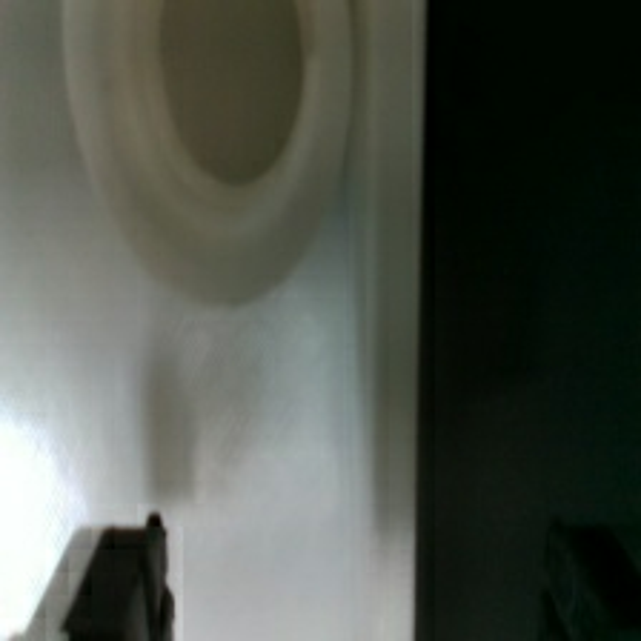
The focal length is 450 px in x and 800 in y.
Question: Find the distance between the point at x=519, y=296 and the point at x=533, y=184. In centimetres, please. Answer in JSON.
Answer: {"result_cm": 1.4}

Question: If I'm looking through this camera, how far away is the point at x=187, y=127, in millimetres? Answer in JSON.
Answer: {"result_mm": 91}

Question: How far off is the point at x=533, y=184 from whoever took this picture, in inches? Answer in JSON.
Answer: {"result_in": 3.9}

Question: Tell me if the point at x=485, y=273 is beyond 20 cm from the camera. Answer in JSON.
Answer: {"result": false}

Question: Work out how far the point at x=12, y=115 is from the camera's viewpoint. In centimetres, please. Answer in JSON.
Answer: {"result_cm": 8.6}

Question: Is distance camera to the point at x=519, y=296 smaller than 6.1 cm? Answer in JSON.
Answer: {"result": false}

